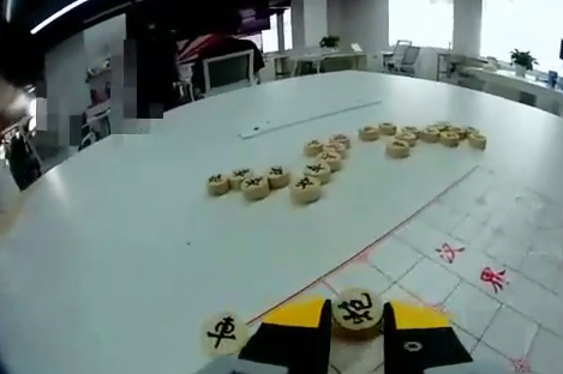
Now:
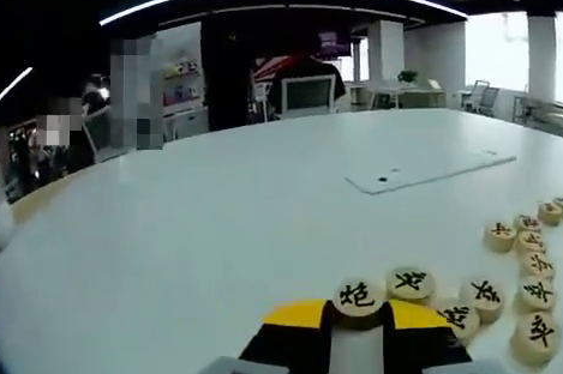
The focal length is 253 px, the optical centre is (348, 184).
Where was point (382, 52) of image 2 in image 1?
[304, 20]
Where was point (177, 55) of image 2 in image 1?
[102, 51]
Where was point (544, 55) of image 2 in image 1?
[469, 15]
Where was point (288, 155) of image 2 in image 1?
[201, 125]
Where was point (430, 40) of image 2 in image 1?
[352, 5]
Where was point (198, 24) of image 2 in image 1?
[123, 16]
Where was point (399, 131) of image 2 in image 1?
[290, 94]
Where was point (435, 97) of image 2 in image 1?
[356, 60]
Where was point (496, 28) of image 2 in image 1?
out of view
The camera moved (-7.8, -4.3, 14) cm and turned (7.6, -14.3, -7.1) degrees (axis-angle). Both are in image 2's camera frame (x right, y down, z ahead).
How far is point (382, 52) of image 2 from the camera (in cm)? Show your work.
Match in image 1: (304, 20)
Lens distortion: too large to triangulate
Depth ≈ 575.0 cm
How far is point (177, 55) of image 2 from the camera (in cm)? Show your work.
Match in image 1: (102, 51)
Lens distortion: too large to triangulate
Depth ≈ 284.1 cm
